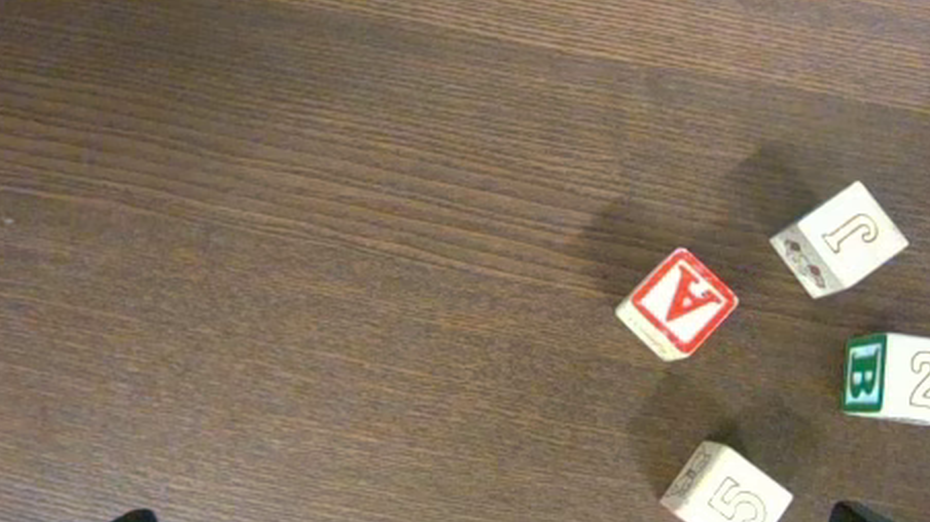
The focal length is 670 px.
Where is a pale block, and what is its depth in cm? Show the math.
Pixel: (677, 305)
Edge pixels: (646, 277), (709, 336)
Size in pixels = √((709 - 646)² + (336 - 277)²) = 86 px
Physical size ≈ 3.1 cm
Depth = focal length × physical size / size in pixels = 670 × 3.1 / 86 = 24.2 cm
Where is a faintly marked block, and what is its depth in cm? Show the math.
Pixel: (842, 241)
Edge pixels: (816, 210), (863, 276)
Size in pixels = √((863 - 816)² + (276 - 210)²) = 81 px
Physical size ≈ 2.9 cm
Depth = focal length × physical size / size in pixels = 670 × 2.9 / 81 = 24.0 cm
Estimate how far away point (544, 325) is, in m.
0.27
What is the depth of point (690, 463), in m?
0.26
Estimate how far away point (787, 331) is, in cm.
27.3
